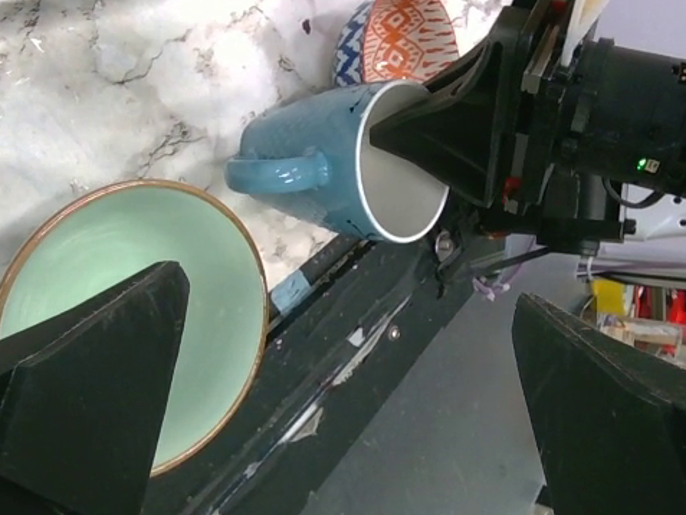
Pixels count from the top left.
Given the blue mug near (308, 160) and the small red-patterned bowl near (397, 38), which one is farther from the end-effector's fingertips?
the small red-patterned bowl
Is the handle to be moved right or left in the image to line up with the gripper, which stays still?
right
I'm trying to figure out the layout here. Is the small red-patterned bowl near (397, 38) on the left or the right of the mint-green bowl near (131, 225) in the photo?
right
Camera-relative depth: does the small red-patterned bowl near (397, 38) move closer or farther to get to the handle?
closer
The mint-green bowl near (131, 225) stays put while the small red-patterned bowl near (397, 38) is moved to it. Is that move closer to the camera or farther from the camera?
closer
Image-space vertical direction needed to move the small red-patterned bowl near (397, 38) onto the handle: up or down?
down
